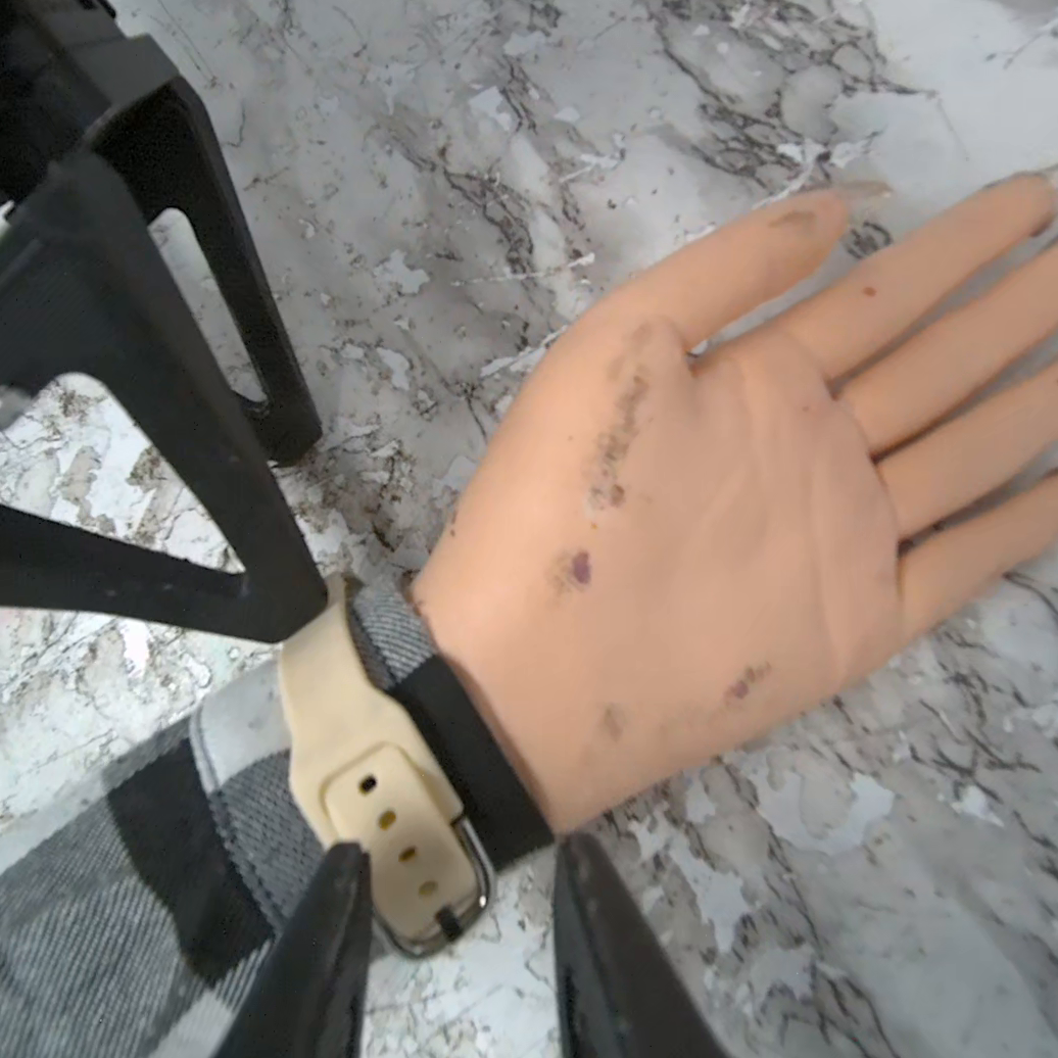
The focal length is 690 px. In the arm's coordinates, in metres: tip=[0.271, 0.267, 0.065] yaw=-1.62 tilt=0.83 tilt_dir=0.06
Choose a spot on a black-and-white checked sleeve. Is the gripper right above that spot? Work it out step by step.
Black-and-white checked sleeve: at (53, 946)
Where the gripper would land: (455, 873)
Gap right in the image ≈ -0.060 m
Gap up in the image ≈ -0.010 m
Image right, in the arm's axes = (cos(yaw), sin(yaw)) = (cos(-1.62), sin(-1.62)) = (-0.049, -0.999)
Image up, in the arm's axes = (-sin(yaw), cos(yaw)) = (0.999, -0.049)
Move = gap right × image right + gap up × image up = -0.060 × (-0.049, -0.999) + (-0.010) × (0.999, -0.049) = (-0.007, 0.060) m
Goal = tip + move = (0.271, 0.267) + (-0.007, 0.060) = (0.264, 0.327) m
Length of the move = √((-0.007)² + 0.060²) = 0.060 m
Lined up (within 0.02 m)? 0.060 ≥ 0.02, so no
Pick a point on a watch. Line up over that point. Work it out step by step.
Watch: at (335, 718)
Where the gripper would land: (455, 873)
Gap right in the image ≈ -0.018 m
Gap up in the image ≈ 0.021 m
Image right, in the arm's axes = (cos(yaw), sin(yaw)) = (cos(-1.62), sin(-1.62)) = (-0.049, -0.999)
Image up, in the arm's axes = (-sin(yaw), cos(yaw)) = (0.999, -0.049)
Move = gap right × image right + gap up × image up = -0.018 × (-0.049, -0.999) + 0.021 × (0.999, -0.049) = (0.022, 0.017) m
Goal = tip + move = (0.271, 0.267) + (0.022, 0.017) = (0.293, 0.284) m
Length of the move = √(0.022² + 0.017²) = 0.028 m
Lined up to begin with (within 0.02 m)? 0.028 ≥ 0.02, so no
